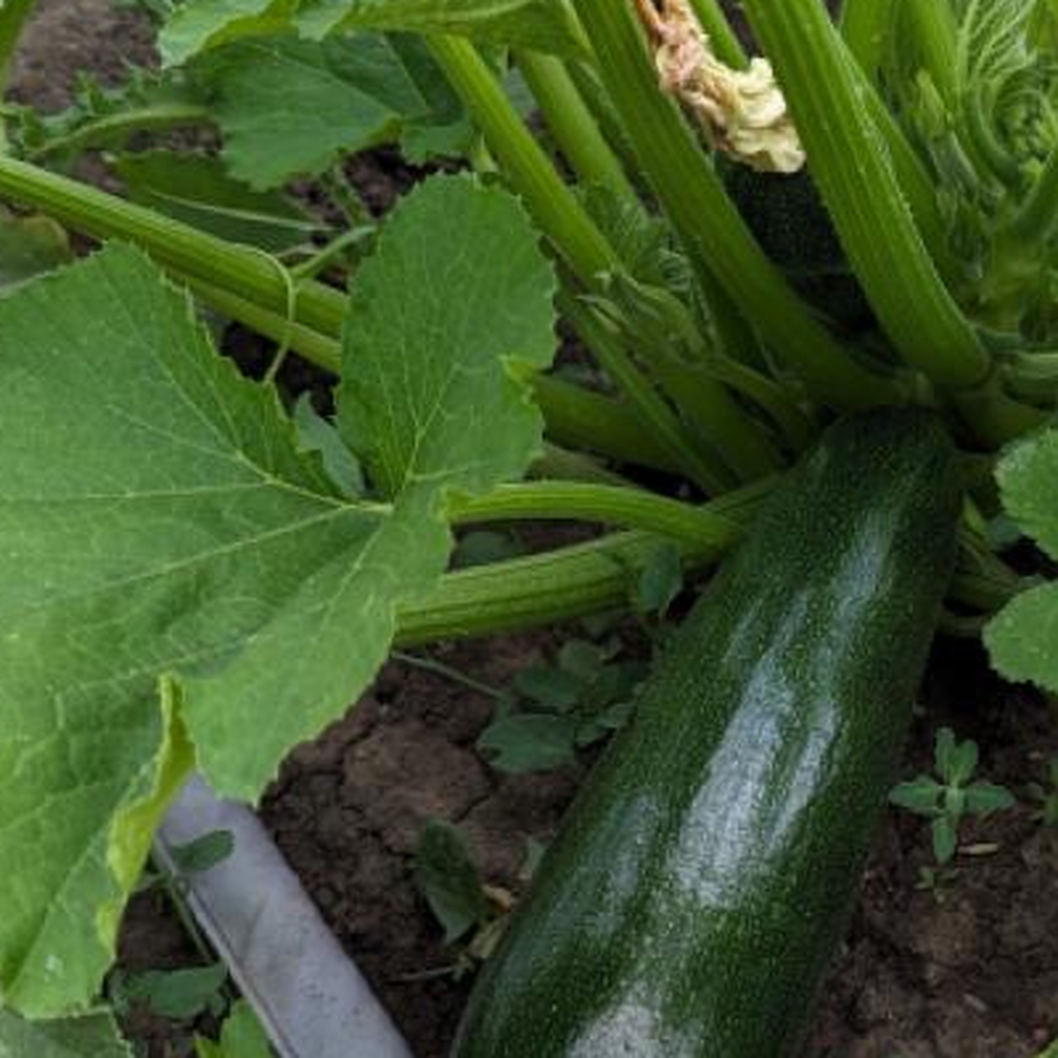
how far is the dark green zucchini fruit @ (800, 242) from the thick green stalk @ (263, 292) in real life
Answer in cm. Number only. -> 14.8
